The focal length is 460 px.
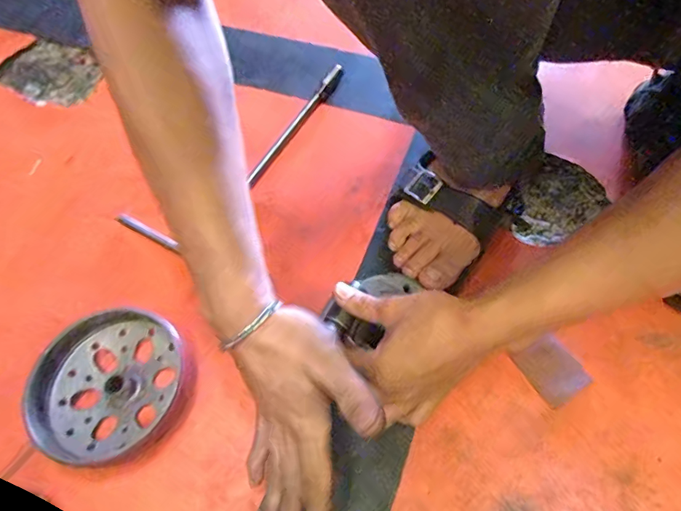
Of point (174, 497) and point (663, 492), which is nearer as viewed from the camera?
point (663, 492)

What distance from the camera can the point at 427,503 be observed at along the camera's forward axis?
378mm

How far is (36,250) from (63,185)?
91 mm

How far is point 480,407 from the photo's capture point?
1.327 feet

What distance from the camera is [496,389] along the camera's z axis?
40.9 centimetres

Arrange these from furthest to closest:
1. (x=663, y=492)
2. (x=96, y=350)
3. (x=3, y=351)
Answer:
(x=3, y=351), (x=96, y=350), (x=663, y=492)

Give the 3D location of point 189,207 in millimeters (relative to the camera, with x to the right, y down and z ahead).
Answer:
(-95, -31, 305)

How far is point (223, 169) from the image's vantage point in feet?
1.031

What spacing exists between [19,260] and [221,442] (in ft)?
1.081

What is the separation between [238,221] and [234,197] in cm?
1.6

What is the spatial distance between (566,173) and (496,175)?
145 millimetres

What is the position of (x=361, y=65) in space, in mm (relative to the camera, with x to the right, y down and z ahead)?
(28, -247, 601)

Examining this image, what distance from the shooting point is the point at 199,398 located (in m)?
0.441

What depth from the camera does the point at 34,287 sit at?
55.5cm

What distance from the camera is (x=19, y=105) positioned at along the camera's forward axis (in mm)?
675

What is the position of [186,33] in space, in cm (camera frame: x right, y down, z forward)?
(-9.2, -13.4, 28.9)

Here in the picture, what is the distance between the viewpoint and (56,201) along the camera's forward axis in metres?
0.591

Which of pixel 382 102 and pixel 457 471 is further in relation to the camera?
pixel 382 102

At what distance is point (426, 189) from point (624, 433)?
28.4 centimetres

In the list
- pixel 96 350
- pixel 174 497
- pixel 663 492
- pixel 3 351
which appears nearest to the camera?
pixel 663 492

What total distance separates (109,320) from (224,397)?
5.60 inches

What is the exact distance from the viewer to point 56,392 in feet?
1.485
